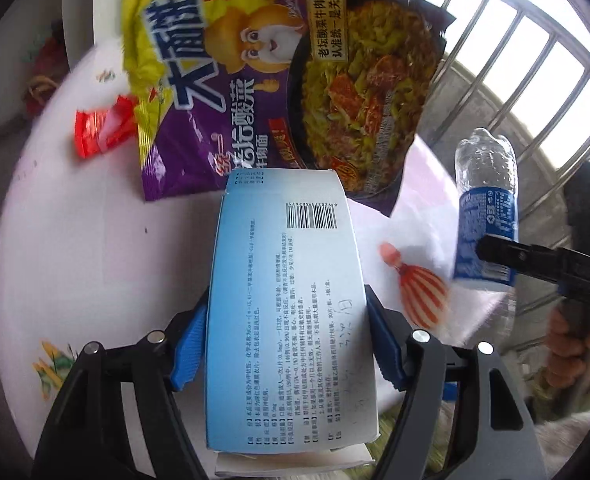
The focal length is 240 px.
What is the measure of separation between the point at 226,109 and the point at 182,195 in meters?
0.072

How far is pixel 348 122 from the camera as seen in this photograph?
0.130m

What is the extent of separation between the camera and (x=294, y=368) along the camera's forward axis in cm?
8.6

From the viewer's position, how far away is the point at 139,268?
0.134 m

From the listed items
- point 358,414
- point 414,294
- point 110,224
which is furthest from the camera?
point 414,294

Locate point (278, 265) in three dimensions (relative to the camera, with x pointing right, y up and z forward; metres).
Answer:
(-0.007, -0.012, 0.109)

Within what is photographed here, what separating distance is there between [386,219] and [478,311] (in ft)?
0.488

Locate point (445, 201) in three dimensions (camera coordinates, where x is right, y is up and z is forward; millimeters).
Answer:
(184, 45, 250)

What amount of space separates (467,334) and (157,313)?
0.263m

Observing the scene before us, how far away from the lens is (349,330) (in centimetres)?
9.6

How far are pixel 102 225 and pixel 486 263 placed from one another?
27.8 cm

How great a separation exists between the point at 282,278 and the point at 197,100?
12.4cm

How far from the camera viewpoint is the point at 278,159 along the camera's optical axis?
16.7 centimetres

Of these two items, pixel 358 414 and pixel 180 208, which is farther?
pixel 180 208

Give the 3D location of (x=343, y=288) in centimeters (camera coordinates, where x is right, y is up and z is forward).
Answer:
(2.2, -2.2, 10.6)

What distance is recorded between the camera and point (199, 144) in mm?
149

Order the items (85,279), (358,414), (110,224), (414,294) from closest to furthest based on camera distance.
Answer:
1. (358,414)
2. (85,279)
3. (110,224)
4. (414,294)

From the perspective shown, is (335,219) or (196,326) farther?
(335,219)

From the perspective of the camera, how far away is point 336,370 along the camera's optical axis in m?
0.086

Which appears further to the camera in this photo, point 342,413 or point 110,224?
point 110,224

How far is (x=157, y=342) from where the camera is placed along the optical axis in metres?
0.070

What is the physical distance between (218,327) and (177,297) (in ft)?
0.194

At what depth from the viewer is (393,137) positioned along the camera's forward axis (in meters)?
0.124
